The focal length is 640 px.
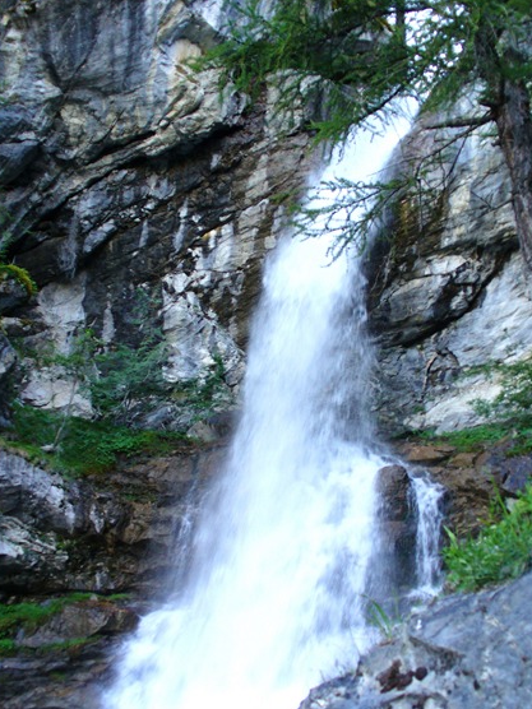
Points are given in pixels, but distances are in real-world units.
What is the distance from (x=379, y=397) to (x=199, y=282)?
14.4 feet

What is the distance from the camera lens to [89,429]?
449 inches

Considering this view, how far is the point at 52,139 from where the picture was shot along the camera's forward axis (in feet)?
42.6

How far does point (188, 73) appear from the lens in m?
13.0

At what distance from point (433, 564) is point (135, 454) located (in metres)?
5.48

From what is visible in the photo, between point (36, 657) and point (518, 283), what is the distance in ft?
29.6

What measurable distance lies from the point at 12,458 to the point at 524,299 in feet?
27.5

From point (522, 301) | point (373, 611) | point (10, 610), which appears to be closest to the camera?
point (373, 611)

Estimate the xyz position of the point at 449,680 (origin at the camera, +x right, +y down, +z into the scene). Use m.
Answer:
(1.04, 1.84, 3.59)

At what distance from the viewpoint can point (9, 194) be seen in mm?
12940

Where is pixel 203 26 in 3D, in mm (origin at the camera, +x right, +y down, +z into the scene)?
(-1256, -6600, 13046)

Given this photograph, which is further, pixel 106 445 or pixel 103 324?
pixel 103 324

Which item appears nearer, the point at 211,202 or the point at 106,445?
the point at 106,445

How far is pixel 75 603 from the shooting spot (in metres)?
7.97

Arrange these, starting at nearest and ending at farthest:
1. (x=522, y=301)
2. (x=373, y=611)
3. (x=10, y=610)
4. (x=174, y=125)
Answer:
(x=373, y=611) < (x=10, y=610) < (x=522, y=301) < (x=174, y=125)

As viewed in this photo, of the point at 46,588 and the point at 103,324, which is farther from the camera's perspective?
the point at 103,324

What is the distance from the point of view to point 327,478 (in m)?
9.75

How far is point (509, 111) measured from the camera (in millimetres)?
7288

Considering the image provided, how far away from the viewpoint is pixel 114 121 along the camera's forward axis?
13.2m

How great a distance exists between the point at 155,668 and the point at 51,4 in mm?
12226

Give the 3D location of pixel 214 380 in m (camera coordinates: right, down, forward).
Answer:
(-0.99, 0.51, 12.50)

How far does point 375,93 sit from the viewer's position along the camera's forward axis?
744cm

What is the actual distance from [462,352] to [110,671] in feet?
24.8
